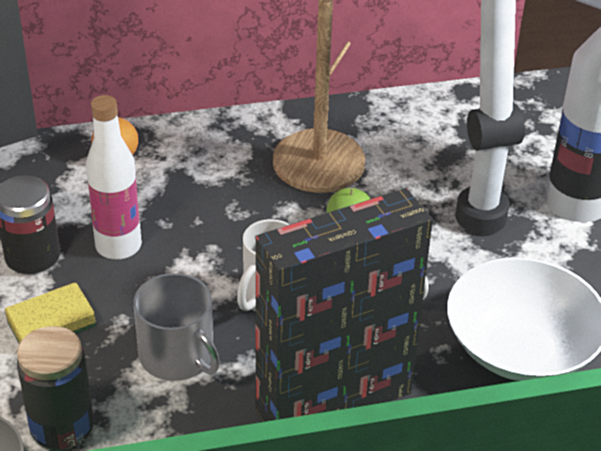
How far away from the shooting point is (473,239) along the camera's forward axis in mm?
1691

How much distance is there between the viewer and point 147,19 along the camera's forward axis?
205.2cm

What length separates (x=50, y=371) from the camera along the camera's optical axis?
1333mm

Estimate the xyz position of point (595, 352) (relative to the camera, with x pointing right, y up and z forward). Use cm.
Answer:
(34.2, -14.7, 146.9)

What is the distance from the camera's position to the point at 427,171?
179.2 centimetres

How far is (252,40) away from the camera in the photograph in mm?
2125

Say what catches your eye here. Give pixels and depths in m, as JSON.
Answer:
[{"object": "bottle", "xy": [112, 185], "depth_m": 1.563}, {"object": "jar", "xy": [28, 225], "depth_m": 1.562}]

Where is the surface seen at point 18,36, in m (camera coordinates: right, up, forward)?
(-0.341, 0.229, 1.534)

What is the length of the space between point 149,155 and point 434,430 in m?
0.75

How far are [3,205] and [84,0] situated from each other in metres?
0.56

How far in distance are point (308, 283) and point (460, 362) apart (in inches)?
13.04

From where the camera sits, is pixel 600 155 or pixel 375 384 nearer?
pixel 375 384

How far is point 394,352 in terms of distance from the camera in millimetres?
1425

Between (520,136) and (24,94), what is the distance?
0.63 metres

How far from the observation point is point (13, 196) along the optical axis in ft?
5.12

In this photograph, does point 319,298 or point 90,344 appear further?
point 90,344

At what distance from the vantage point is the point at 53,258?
162.4 cm

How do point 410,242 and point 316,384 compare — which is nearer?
point 410,242
